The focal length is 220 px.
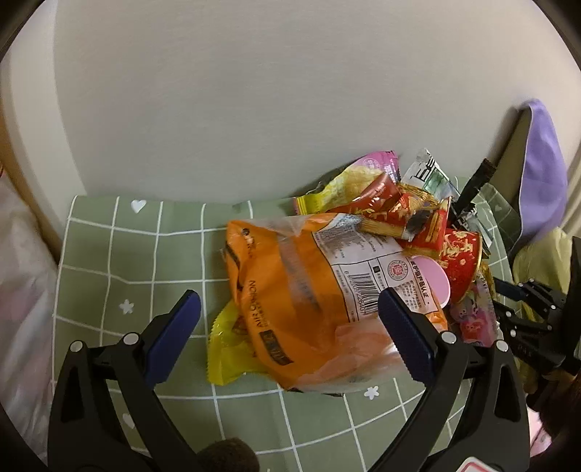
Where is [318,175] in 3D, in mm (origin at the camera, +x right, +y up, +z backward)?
(30, 69, -249)

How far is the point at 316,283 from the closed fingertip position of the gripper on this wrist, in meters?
0.021

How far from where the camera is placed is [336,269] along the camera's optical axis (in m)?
0.147

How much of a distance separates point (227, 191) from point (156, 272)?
11.3 cm

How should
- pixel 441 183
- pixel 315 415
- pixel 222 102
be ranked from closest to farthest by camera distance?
1. pixel 315 415
2. pixel 222 102
3. pixel 441 183

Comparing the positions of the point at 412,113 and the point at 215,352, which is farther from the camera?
the point at 412,113

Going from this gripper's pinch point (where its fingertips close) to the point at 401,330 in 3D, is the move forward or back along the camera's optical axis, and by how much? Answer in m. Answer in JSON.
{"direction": "back", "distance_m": 0.048}

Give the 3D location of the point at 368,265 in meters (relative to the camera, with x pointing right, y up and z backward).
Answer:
(0.053, -0.020, -0.148)

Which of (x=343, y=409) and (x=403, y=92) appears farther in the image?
(x=403, y=92)

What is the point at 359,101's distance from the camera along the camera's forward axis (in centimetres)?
19.0

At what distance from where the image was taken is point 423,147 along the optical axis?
249mm

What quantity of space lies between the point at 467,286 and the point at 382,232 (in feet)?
0.303

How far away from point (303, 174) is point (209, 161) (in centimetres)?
10.3

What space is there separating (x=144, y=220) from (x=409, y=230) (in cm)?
24.1

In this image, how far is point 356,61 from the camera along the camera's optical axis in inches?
6.10

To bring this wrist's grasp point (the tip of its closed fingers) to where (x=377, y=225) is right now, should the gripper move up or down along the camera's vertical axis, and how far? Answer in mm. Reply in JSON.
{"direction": "up", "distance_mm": 43}

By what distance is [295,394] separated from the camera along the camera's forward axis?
13.4cm

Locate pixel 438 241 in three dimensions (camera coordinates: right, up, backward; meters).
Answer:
(0.110, -0.004, -0.143)

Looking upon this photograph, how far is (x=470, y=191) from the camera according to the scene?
0.608 feet

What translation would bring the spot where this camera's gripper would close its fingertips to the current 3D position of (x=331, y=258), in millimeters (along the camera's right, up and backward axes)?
(27, 19, -23)

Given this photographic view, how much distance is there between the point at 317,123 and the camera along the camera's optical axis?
0.201 metres

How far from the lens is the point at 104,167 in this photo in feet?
0.538

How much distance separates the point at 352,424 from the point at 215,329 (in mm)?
127

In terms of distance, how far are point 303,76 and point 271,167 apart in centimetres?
10.1

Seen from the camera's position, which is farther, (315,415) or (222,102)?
(222,102)

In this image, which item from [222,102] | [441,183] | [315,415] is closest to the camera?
[315,415]

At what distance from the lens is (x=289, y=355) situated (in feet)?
0.387
